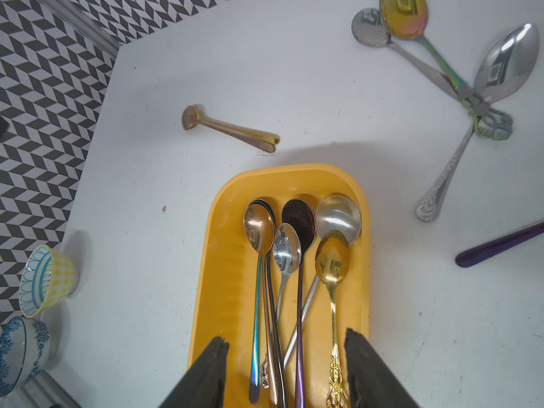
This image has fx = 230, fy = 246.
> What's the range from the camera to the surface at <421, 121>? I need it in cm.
approx. 23.5 centimetres
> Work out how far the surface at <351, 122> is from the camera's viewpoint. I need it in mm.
approx. 267 millimetres
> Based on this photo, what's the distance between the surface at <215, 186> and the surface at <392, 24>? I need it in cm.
approx. 28.0 centimetres
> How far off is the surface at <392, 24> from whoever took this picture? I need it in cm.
approx. 26.5 centimetres
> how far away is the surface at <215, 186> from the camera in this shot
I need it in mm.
approx. 329 millimetres
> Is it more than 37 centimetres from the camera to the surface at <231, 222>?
no
